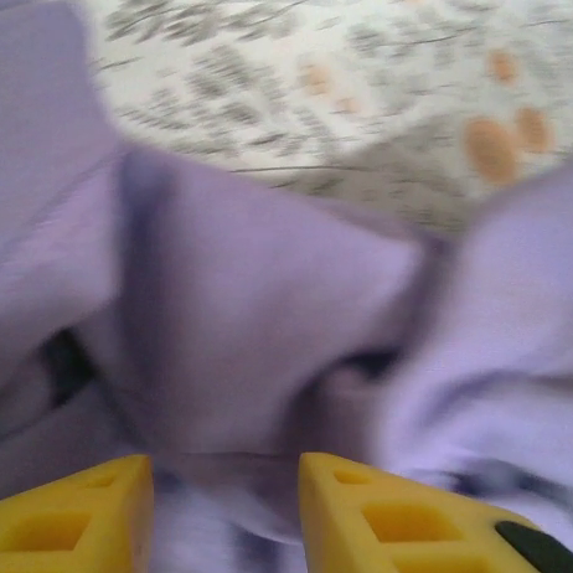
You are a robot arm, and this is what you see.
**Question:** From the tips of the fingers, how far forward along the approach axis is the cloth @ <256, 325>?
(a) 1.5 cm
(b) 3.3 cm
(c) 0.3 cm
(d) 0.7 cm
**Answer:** b

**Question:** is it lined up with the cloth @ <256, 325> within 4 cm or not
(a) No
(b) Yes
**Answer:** b

